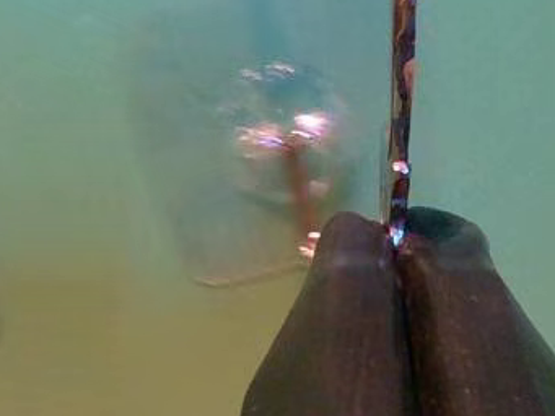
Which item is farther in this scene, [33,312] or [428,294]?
[33,312]

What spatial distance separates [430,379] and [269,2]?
76 mm

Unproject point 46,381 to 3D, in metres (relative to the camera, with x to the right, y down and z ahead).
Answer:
(-0.048, 0.036, 0.146)

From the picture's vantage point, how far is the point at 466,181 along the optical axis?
0.438ft

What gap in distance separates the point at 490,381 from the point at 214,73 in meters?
0.079

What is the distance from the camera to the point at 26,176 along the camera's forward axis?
0.126 metres

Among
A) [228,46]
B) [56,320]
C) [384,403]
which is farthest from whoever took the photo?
[56,320]

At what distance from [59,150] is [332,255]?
0.213 feet

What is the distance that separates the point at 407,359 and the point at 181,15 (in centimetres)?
7.6

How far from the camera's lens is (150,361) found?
146 mm

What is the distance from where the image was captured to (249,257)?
0.137 meters

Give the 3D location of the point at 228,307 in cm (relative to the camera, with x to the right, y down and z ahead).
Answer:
(-1.0, 2.1, 14.2)

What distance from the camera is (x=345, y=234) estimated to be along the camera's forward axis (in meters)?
0.090

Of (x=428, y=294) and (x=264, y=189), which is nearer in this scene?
(x=428, y=294)

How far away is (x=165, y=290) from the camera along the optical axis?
0.456 ft

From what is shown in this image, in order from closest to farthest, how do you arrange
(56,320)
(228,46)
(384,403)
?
(384,403) < (228,46) < (56,320)

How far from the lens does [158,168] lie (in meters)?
0.128

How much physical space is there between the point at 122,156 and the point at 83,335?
0.133 ft

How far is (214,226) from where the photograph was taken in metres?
0.134

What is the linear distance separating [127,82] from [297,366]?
72 mm

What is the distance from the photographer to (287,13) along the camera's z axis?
11.7 cm

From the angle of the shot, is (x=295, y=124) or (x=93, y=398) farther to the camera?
(x=93, y=398)

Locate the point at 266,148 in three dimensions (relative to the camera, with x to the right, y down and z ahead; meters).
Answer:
(-0.002, -0.011, 0.128)
